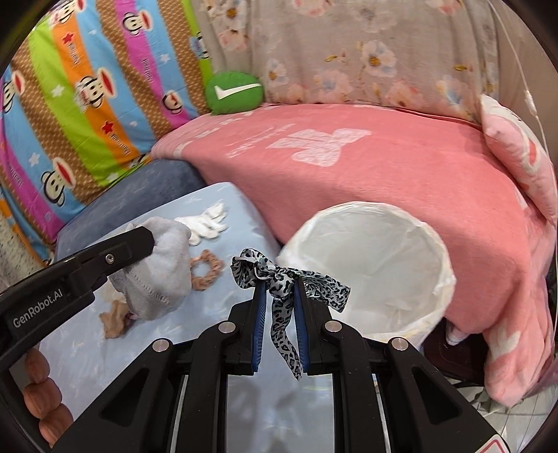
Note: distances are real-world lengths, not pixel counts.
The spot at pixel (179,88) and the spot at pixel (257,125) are 62.0 cm apart.
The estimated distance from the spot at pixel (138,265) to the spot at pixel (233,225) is 29.4 cm.
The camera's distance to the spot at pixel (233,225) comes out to 40.4 cm.
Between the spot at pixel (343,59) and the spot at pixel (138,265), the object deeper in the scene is the spot at pixel (343,59).
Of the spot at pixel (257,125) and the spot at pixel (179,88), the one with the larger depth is the spot at pixel (179,88).
